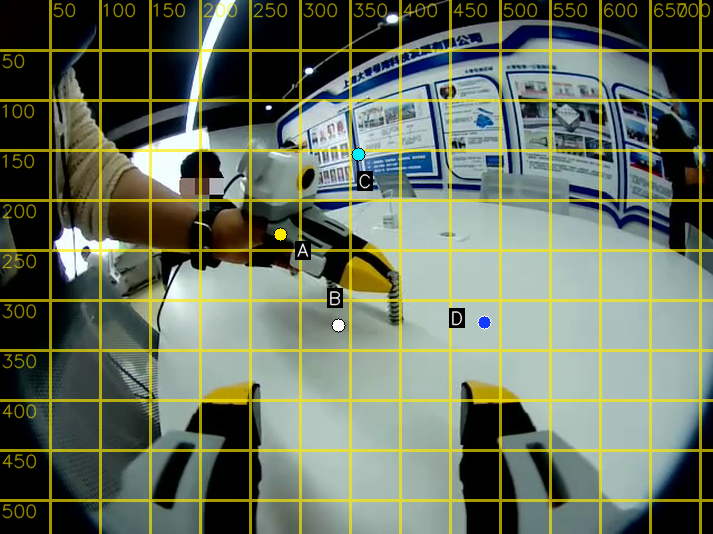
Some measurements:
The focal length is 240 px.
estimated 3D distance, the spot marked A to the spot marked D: 22 centimeters
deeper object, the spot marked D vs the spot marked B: the spot marked B
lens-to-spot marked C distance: 284 centimeters
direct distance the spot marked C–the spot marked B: 307 centimeters
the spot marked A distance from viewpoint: 20 centimeters
